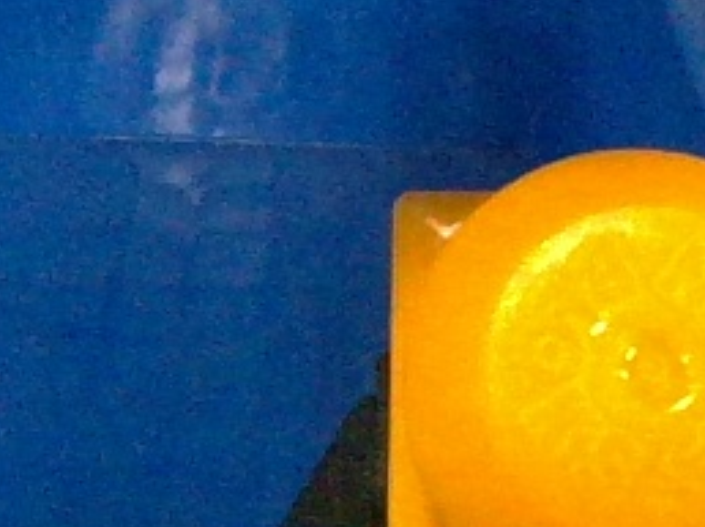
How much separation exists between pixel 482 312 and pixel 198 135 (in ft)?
1.56

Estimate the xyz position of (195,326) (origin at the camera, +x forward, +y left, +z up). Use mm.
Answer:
(461, 63, -25)

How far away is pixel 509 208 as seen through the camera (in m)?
0.07

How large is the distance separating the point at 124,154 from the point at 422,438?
18.76 inches

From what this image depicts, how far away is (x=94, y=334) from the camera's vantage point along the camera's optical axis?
0.46 metres

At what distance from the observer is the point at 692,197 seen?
0.07m

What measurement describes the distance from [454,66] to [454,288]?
448mm

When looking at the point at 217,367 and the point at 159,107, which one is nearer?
the point at 217,367

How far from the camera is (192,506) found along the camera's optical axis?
1.328ft

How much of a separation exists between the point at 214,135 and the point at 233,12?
66mm

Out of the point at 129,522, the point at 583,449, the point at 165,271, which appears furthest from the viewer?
the point at 165,271

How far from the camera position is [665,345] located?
0.209 ft

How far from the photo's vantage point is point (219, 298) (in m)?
0.47

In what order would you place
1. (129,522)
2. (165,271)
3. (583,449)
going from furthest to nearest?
(165,271) > (129,522) > (583,449)

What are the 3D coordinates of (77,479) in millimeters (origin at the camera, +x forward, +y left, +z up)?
(411, 97, -77)

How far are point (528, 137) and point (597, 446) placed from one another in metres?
0.47

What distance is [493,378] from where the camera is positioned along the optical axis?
0.07 metres

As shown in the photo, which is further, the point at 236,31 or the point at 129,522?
the point at 236,31

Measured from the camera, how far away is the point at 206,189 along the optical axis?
20.27 inches

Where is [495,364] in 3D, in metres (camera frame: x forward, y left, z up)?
(0.065, -0.008, -0.006)

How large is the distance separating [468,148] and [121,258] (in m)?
0.17

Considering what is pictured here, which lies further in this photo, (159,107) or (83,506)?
(159,107)

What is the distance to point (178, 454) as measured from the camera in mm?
419
